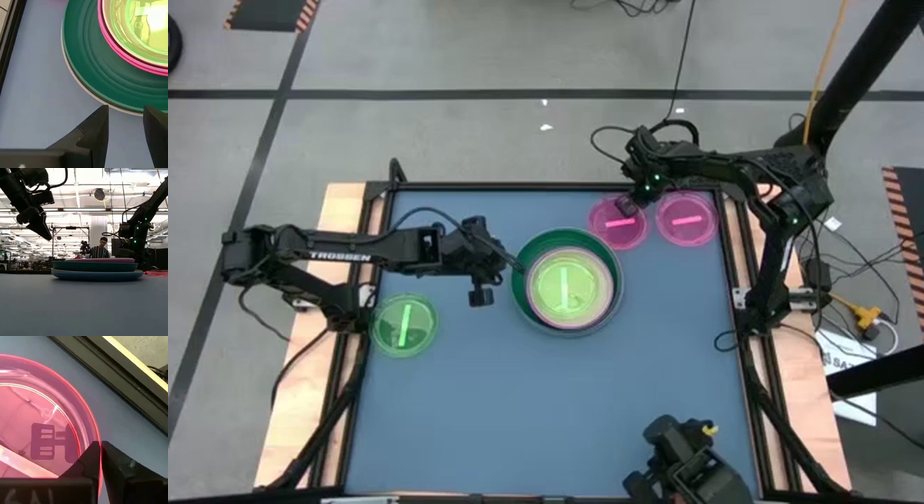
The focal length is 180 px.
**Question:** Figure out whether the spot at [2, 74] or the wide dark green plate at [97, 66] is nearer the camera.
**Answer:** The wide dark green plate at [97, 66]

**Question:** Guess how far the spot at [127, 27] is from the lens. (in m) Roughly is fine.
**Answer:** Approx. 0.20 meters

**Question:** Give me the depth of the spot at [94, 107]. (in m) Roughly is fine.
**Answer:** Approx. 0.24 meters

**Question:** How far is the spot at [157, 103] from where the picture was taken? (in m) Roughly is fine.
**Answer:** Approx. 0.18 meters

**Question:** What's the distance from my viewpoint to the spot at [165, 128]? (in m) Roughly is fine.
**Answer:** Approx. 0.07 meters

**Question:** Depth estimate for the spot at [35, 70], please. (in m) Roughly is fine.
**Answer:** Approx. 0.31 meters

